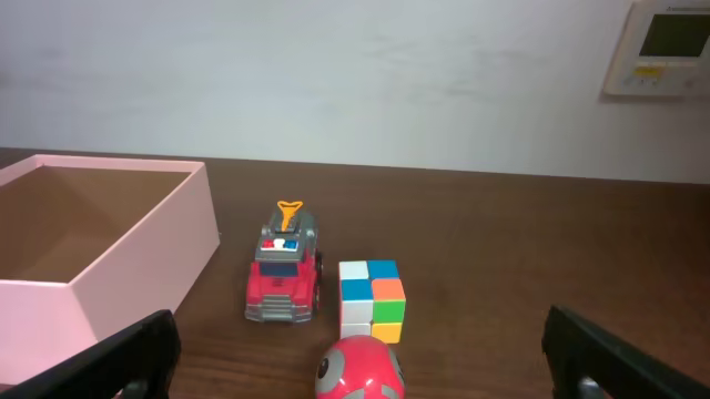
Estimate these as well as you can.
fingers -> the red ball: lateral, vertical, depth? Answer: 0.005 m right / 0.115 m down / 0.083 m forward
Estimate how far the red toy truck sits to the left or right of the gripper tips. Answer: 0.056 m left
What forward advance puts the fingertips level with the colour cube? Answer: 0.149 m
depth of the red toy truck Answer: 0.304 m
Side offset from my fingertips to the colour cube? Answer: 0.015 m right
